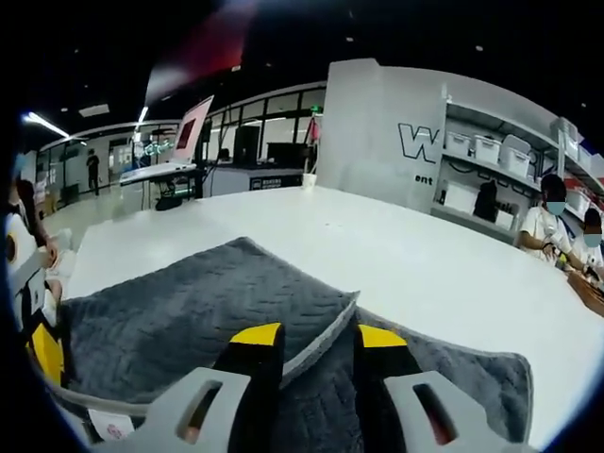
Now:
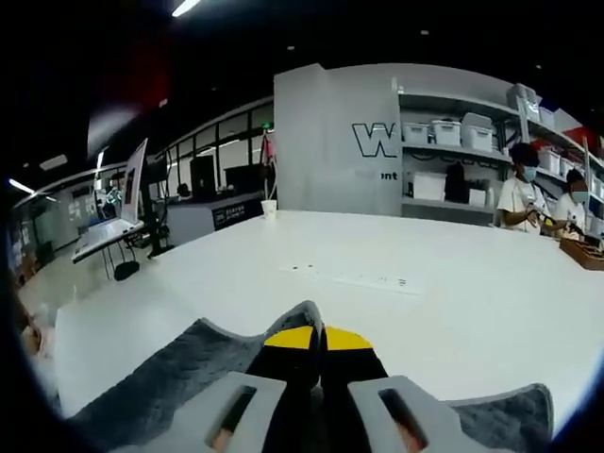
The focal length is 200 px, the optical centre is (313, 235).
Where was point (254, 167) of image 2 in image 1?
[297, 146]
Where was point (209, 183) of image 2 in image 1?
[252, 153]
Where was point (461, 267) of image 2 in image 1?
[469, 259]
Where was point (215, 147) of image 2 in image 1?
[261, 121]
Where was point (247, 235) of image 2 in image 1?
[286, 197]
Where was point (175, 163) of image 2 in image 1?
[218, 129]
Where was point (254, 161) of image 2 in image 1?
[298, 141]
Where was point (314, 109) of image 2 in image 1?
[364, 102]
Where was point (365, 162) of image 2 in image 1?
[405, 162]
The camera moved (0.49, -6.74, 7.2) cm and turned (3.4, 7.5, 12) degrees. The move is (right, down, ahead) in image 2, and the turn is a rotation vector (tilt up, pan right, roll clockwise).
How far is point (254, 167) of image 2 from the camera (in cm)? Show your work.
Match in image 1: (297, 146)
Lens distortion: too large to triangulate
Estimated depth ~ 276.7 cm
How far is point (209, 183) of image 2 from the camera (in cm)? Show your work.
Match in image 1: (252, 153)
Lens distortion: too large to triangulate
Estimated depth ~ 235.2 cm
